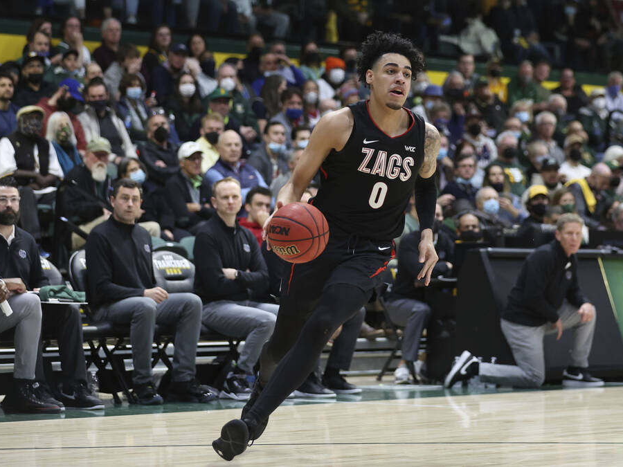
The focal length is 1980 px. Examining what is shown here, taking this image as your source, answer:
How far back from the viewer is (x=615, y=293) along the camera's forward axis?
20005mm

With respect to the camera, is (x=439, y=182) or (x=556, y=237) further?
(x=439, y=182)

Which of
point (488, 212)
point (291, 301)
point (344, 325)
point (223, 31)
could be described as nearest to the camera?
point (291, 301)

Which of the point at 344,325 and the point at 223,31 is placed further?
the point at 223,31

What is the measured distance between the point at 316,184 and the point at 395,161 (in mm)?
10353

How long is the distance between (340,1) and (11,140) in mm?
14711

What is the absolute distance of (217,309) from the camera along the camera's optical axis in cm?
1632

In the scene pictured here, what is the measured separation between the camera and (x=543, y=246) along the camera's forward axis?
18523mm

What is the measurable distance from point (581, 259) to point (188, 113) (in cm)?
704

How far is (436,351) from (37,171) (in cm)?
427

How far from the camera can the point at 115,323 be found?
15.4 meters

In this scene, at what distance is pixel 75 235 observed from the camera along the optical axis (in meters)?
18.2

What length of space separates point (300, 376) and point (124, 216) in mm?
7146

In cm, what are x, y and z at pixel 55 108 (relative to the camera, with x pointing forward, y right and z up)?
(2184, -282, 138)

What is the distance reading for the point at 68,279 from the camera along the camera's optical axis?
60.5 feet

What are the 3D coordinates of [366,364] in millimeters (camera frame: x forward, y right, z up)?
(20883, 581, -1381)

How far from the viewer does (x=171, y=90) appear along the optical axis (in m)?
26.1

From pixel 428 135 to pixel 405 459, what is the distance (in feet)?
6.32

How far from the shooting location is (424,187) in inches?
429

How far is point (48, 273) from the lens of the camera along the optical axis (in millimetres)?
16375

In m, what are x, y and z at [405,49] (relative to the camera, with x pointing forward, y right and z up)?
(10.20, 0.48, 0.95)

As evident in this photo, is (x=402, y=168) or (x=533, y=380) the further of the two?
(x=533, y=380)

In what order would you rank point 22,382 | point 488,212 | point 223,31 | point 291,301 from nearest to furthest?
point 291,301 < point 22,382 < point 488,212 < point 223,31
